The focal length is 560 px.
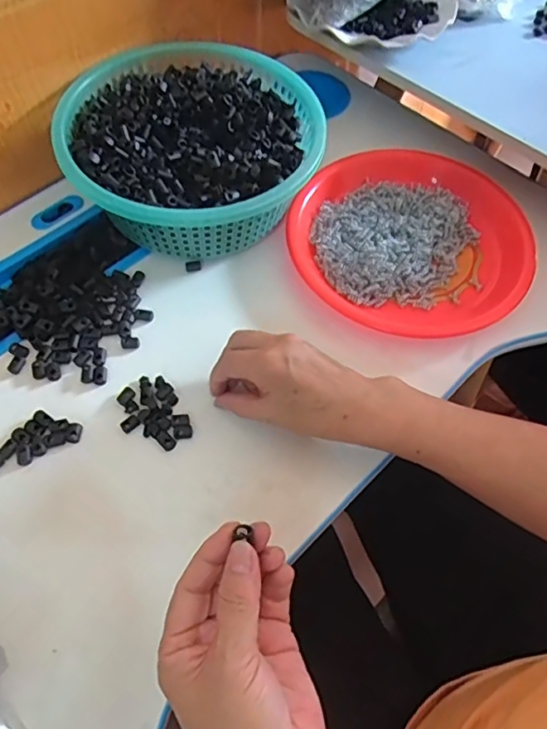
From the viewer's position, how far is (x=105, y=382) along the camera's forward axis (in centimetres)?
46.9

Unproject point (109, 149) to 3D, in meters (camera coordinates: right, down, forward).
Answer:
(-0.145, -0.191, 0.493)

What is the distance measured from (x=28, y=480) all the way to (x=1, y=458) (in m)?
0.029

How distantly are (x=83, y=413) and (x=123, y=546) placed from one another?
0.112m

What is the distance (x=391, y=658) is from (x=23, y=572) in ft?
1.090

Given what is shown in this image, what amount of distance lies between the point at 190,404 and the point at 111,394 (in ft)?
0.217

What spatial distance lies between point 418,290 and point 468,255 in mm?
73

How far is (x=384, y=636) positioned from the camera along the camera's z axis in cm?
52.2

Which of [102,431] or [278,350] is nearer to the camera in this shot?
[278,350]

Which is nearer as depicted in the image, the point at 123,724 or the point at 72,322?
the point at 123,724

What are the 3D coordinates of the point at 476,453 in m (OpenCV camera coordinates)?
(0.137, 0.060, 0.375)

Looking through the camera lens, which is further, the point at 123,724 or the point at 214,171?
the point at 214,171

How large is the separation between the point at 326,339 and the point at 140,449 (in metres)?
0.188

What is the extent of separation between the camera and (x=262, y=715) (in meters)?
0.253

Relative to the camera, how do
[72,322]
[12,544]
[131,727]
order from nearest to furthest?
[131,727]
[12,544]
[72,322]

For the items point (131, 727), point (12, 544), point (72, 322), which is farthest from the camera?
point (72, 322)

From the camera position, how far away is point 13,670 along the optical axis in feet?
1.185

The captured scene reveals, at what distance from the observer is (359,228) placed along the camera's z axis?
1.772 feet

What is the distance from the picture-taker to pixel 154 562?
1.327ft

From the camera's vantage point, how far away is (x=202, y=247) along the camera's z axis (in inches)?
20.17

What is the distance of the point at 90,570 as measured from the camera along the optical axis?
0.400 metres

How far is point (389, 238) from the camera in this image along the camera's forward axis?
52.6 centimetres

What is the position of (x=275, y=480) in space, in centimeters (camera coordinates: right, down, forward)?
(0.2, 8.9, 42.4)
